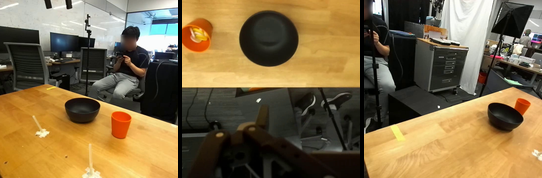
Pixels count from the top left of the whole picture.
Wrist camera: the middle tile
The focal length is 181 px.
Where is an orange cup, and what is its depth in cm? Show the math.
Position in the image: (208, 27)
Endpoints: (192, 51), (198, 18)
Size in pixels = sqrt((198 - 192)^2 + (51 - 18)^2) = 34 px
True size ≈ 9.1 cm
Distance from the camera = focal length * true size / size in pixels = 181 * 9.1 / 34 = 48.4 cm
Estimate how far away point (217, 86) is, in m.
0.689
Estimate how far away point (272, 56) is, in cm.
59.0
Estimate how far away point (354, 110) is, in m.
2.041
